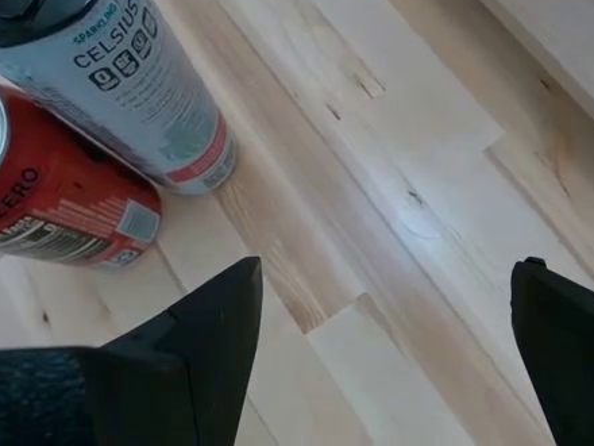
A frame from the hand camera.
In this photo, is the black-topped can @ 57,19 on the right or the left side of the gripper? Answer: Left
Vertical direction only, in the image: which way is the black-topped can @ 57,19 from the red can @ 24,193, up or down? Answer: Up
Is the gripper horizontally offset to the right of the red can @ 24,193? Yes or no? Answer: Yes
